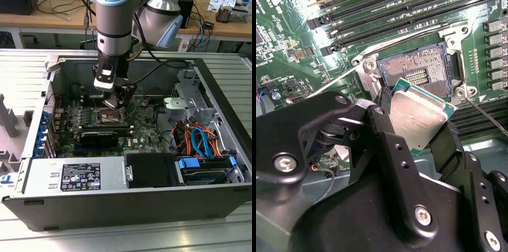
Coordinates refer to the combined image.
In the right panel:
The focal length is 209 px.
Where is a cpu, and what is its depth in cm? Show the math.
Location: (418, 118)
Opposite edges: (391, 94), (436, 132)
Span in the image = √((436 − 391)² + (132 − 94)²) = 59 px
Real span ≈ 4.3 cm
Distance from the camera = focal length × real span / span in the image = 209 × 4.3 / 59 = 15.2 cm
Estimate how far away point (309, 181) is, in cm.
25.9
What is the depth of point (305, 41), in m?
0.173
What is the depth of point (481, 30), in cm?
16.8
